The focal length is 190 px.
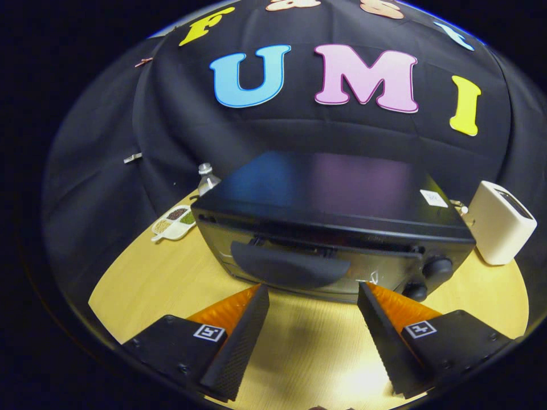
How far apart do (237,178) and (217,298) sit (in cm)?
24.3

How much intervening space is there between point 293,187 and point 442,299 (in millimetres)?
340

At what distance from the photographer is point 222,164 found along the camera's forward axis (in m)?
0.745

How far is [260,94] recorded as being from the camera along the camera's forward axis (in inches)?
21.87

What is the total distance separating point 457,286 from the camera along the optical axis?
183 mm

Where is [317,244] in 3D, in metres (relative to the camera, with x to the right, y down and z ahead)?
(0.040, 0.042, 0.165)

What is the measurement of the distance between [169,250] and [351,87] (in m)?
0.778

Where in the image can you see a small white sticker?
(433, 198)

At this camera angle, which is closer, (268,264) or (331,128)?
(268,264)

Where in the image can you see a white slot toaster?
(502, 229)

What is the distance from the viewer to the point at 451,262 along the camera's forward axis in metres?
0.119

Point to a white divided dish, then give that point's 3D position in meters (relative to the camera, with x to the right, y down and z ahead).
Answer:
(173, 223), at (-0.314, 0.060, 0.518)

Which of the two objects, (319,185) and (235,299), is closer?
(235,299)

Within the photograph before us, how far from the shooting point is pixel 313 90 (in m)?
0.505

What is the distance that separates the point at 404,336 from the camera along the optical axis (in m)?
0.048

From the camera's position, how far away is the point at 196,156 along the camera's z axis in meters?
0.748

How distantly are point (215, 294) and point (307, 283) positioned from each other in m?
0.220

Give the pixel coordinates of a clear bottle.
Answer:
(206, 179)

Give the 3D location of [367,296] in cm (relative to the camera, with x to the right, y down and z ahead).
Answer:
(6.3, 7.4, 10.3)

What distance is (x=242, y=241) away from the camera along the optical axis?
8.28 inches

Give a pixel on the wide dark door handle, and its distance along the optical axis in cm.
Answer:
(288, 266), 17.2 cm

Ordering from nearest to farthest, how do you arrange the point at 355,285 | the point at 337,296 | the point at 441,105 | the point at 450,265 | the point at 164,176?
1. the point at 450,265
2. the point at 355,285
3. the point at 337,296
4. the point at 441,105
5. the point at 164,176

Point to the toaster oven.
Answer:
[334, 228]
